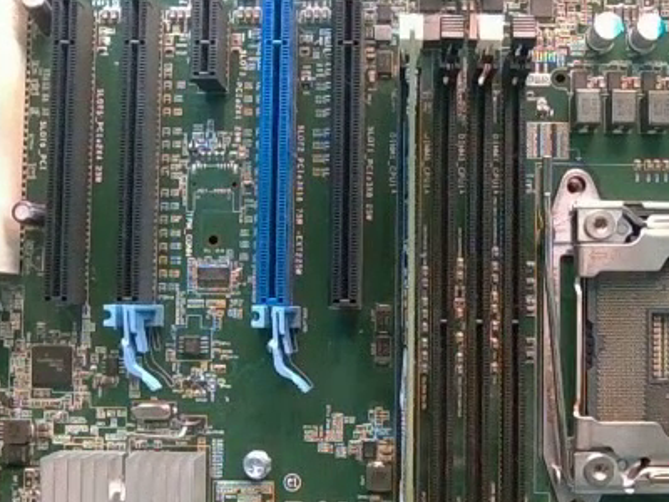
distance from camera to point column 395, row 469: 18.6cm
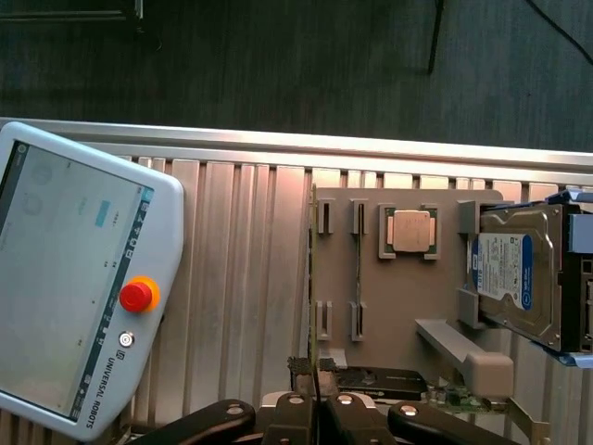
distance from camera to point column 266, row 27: 124.7cm
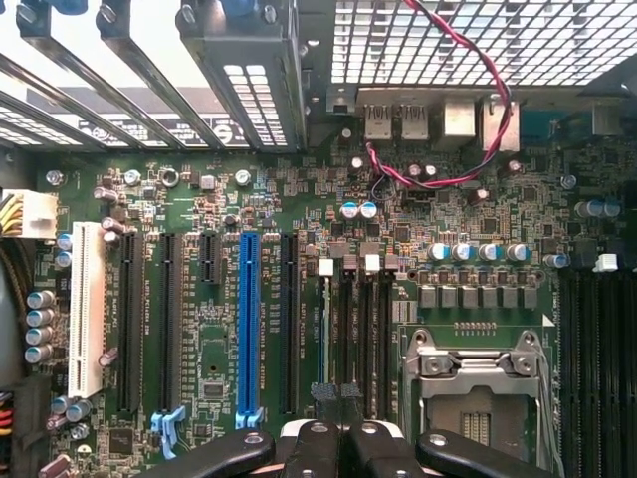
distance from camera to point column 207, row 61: 10.8cm
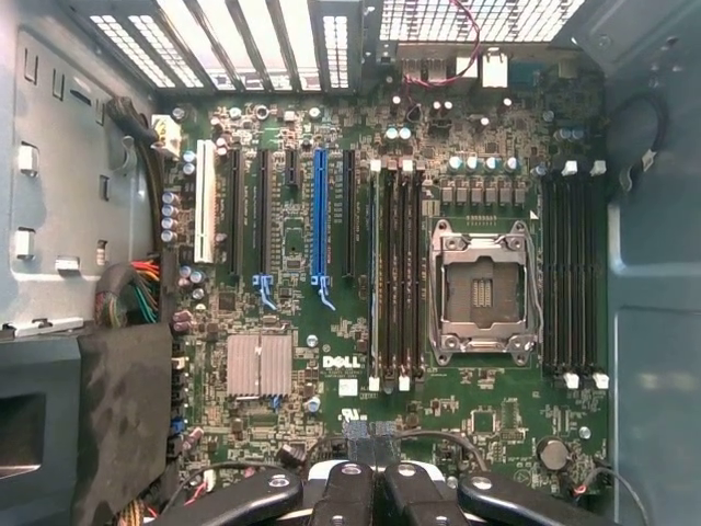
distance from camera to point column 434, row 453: 30.3cm
